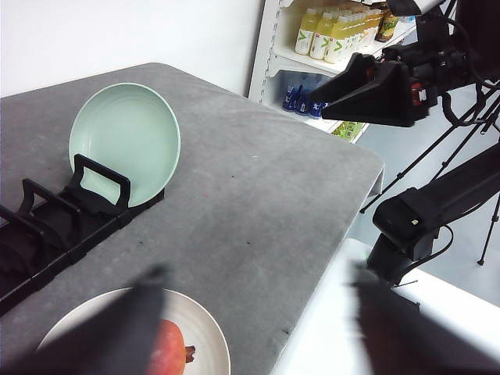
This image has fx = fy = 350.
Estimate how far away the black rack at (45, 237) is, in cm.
47.7
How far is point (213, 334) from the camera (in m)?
0.42
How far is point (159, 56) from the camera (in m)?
1.18
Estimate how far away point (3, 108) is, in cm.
74.9
